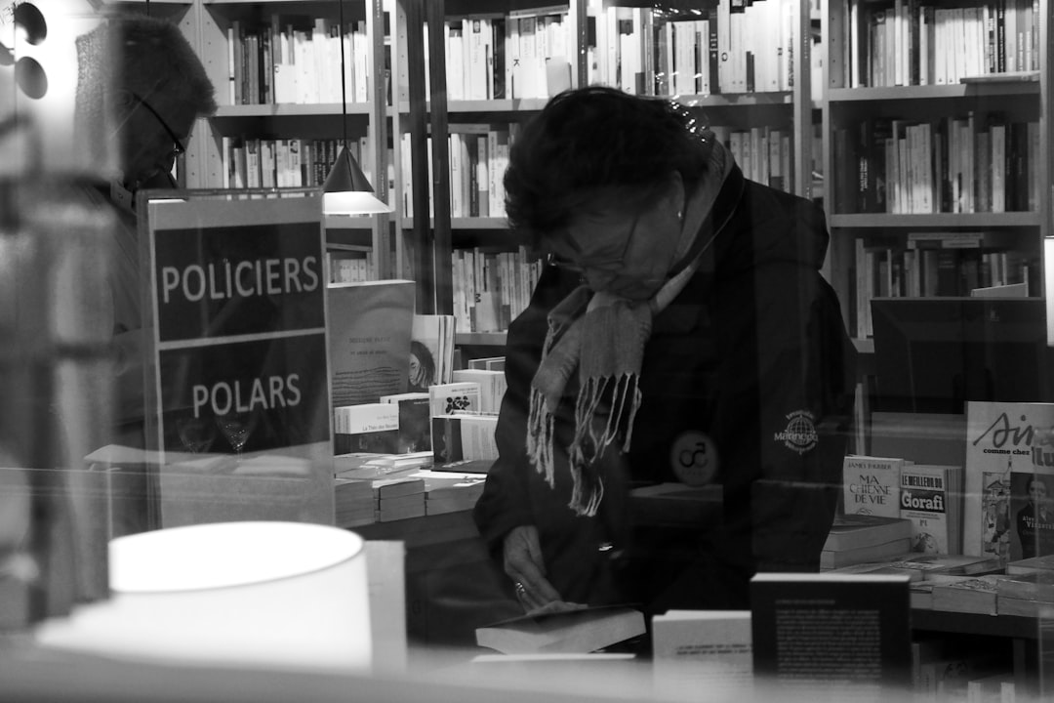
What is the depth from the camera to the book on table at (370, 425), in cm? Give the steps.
Edges: (333, 428), (399, 428)
Real span across the view ≈ 14.0 cm
Span in pixels = 399 − 333 = 66 px
Focal length ≈ 2880 px
Distance from the camera = focal length × real span ÷ span in pixels = 2880 × 14.0 ÷ 66 = 610.9 cm
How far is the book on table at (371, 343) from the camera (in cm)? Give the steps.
Edges: (370, 281), (370, 402)
Real span across the view ≈ 29.0 cm
Span in pixels = 402 − 281 = 121 px
Distance from the camera = focal length × real span ÷ span in pixels = 2880 × 29.0 ÷ 121 = 690.2 cm
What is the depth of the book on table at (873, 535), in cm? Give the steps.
Edges: (825, 541), (912, 529)
Real span across the view ≈ 17.3 cm
Span in pixels = √((912 − 825)² + (541 − 529)²) = 88 px
Distance from the camera = focal length × real span ÷ span in pixels = 2880 × 17.3 ÷ 88 = 566.2 cm
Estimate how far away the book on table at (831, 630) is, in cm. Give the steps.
Edges: (751, 630), (911, 630)
Real span across the view ≈ 20.8 cm
Span in pixels = 911 − 751 = 160 px
Distance from the camera = focal length × real span ÷ span in pixels = 2880 × 20.8 ÷ 160 = 374.4 cm
